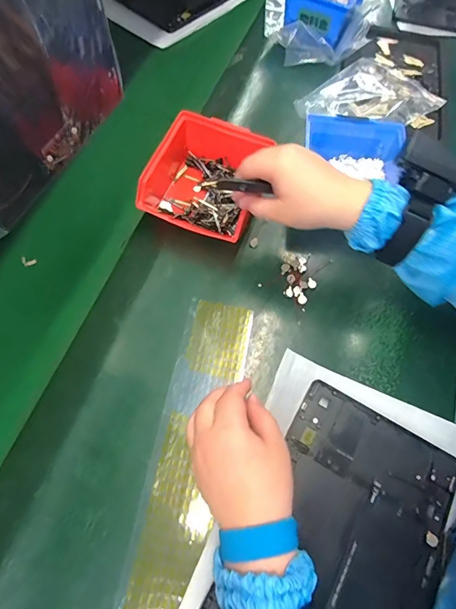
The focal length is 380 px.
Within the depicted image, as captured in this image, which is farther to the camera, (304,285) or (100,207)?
(100,207)

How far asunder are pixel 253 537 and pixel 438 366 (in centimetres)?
26.6

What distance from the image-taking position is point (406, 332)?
411 mm

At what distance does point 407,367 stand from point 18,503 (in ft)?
1.29

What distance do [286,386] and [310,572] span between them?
0.507 feet

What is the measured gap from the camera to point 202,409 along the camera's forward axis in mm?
327

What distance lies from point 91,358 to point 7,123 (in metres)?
0.23

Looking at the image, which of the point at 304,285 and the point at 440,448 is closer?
the point at 440,448

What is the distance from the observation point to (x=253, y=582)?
0.25 metres

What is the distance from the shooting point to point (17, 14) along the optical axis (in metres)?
0.22

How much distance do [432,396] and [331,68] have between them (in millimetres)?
514

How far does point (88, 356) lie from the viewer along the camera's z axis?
0.40 m

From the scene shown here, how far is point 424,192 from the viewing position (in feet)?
1.02

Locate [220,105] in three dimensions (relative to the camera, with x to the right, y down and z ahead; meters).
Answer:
(-0.011, -0.297, 0.560)

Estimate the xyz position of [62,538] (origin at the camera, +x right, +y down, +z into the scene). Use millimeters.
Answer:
(-143, 202, 348)

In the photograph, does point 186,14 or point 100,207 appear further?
point 186,14

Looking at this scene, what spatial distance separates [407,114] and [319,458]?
47.3 cm

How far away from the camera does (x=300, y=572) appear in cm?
25.9

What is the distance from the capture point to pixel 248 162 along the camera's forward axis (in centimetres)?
34.5

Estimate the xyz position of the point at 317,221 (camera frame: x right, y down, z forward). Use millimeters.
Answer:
(82, -77, 342)

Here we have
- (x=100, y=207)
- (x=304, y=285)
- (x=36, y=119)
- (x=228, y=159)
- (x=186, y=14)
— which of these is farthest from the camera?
(x=186, y=14)

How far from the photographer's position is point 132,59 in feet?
2.00

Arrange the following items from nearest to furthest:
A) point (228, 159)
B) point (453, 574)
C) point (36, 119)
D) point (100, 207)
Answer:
1. point (36, 119)
2. point (453, 574)
3. point (228, 159)
4. point (100, 207)
